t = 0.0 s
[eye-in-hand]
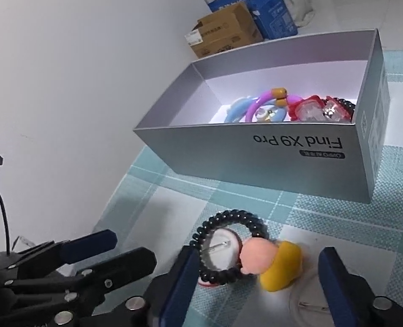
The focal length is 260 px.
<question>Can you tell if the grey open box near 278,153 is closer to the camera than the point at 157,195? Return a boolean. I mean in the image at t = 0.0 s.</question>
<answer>true</answer>
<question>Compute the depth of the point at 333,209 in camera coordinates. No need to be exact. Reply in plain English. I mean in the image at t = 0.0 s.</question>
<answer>Approximately 14 cm.</answer>
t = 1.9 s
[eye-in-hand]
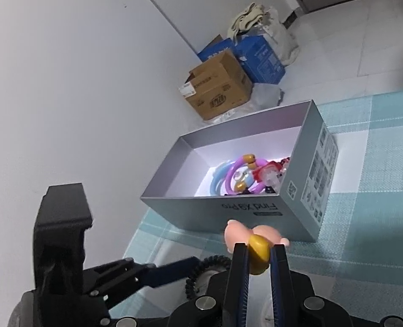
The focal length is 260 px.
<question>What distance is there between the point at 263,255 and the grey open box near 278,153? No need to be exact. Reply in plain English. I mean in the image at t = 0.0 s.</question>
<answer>Best guess: 5 cm.</answer>
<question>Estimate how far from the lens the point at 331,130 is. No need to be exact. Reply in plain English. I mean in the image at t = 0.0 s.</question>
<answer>I'd estimate 10 cm.</answer>
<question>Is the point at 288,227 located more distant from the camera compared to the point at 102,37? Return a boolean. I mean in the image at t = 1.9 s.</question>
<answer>false</answer>
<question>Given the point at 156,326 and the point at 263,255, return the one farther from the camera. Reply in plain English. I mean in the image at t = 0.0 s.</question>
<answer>It would be the point at 263,255.</answer>
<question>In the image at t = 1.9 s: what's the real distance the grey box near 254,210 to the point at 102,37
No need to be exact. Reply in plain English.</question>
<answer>Close to 115 cm.</answer>
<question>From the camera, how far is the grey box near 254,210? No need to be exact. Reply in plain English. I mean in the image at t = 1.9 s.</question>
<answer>Maybe 17 cm.</answer>
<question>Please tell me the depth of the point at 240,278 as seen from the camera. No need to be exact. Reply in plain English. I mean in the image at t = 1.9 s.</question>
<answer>Roughly 9 cm from the viewpoint.</answer>
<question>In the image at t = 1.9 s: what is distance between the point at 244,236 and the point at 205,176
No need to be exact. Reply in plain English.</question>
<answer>They're about 22 cm apart.</answer>
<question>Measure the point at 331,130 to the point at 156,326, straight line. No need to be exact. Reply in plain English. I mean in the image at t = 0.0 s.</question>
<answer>10 cm or so.</answer>
